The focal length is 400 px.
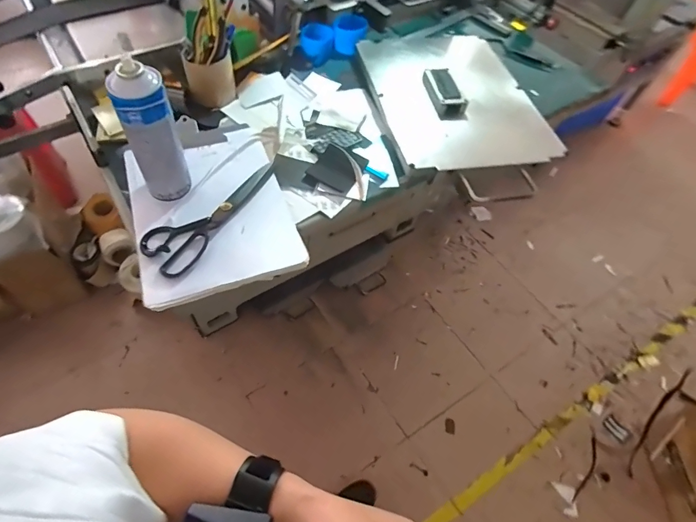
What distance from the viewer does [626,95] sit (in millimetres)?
2266

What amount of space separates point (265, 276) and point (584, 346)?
1.483 m

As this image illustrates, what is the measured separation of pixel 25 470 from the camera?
0.217 meters

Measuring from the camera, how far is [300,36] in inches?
31.11

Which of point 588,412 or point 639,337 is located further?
point 639,337

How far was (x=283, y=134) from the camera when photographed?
679 mm

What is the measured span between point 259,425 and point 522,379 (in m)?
0.948

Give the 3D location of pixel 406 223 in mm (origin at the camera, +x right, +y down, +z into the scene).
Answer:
(232, -155, 1693)

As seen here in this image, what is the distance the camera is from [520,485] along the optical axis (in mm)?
1295

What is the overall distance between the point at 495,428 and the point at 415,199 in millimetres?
859

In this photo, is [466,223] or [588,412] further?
[466,223]

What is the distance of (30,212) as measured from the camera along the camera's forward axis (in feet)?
3.877

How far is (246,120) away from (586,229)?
1.799 meters

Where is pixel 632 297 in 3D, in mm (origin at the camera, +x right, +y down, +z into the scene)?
(1227, 160, 1878)

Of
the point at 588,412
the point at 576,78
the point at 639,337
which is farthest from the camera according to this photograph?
the point at 639,337

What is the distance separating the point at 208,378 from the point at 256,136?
3.327ft

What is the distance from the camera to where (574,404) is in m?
1.483

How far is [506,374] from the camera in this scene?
1512 mm

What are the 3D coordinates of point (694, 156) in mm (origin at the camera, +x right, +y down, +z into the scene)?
(1763, -536, 2243)

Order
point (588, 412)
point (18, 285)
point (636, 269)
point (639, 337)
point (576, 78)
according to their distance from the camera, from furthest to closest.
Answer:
point (636, 269) > point (639, 337) > point (588, 412) > point (18, 285) > point (576, 78)

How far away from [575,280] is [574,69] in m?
1.058

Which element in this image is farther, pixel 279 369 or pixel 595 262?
pixel 595 262

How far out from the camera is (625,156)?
2419mm
